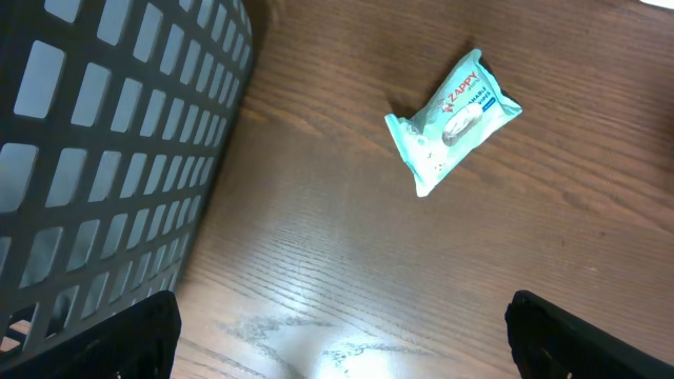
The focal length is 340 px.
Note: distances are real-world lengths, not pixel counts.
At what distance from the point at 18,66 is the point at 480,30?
34.8cm

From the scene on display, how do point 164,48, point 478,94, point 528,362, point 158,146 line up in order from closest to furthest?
point 528,362
point 164,48
point 158,146
point 478,94

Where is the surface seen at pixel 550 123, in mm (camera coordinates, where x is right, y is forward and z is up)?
(203, 329, 65)

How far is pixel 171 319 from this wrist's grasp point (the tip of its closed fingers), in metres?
0.047

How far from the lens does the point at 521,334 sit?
85 millimetres

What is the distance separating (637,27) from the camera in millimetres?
321

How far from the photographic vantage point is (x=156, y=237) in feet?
0.858

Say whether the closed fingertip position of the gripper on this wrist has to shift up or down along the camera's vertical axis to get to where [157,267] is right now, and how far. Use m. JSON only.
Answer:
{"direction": "down", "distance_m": 0.030}

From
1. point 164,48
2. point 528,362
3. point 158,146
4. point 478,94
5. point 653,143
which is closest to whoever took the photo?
point 528,362

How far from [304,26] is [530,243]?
312 mm

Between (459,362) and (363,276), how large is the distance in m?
0.130

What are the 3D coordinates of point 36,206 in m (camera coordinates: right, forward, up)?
(-0.119, 0.132, -0.006)

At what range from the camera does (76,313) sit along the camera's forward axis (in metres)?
0.184

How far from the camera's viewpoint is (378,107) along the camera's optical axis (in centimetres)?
34.1

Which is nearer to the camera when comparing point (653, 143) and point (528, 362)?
point (528, 362)

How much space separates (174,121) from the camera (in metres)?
0.223

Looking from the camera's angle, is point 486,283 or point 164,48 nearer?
point 164,48

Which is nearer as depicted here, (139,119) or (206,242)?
(139,119)

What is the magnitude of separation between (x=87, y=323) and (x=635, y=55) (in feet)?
1.616

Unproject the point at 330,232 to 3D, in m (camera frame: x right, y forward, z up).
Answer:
(-0.011, 0.349, -0.042)

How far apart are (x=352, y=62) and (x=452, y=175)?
15.0 cm

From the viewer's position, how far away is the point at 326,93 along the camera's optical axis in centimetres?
34.4

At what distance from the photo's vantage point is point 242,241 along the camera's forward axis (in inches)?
14.03

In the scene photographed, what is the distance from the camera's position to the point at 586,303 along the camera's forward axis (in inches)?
13.10

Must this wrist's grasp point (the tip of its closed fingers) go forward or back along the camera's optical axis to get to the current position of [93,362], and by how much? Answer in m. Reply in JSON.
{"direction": "back", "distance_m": 0.027}

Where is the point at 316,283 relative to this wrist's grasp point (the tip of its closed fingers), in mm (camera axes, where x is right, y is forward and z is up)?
(-24, 257, -62)

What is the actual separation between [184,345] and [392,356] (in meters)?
0.221
